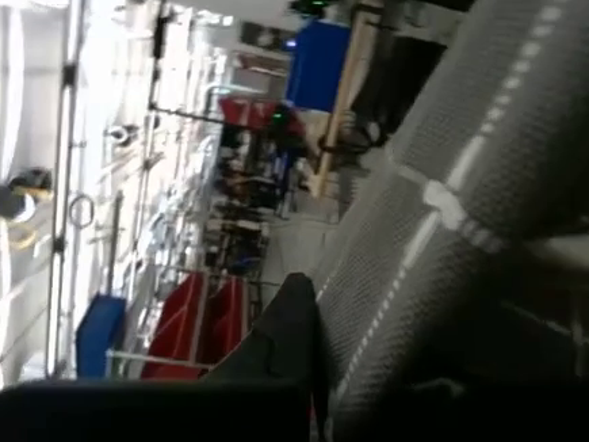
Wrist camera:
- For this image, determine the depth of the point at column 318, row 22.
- 226.6 centimeters
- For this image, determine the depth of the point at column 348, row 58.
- 225.6 centimeters
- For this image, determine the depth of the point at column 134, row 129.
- 385.4 centimeters
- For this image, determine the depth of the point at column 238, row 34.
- 354.9 centimeters
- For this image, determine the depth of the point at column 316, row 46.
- 228.7 centimeters
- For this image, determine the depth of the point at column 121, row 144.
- 385.2 centimeters
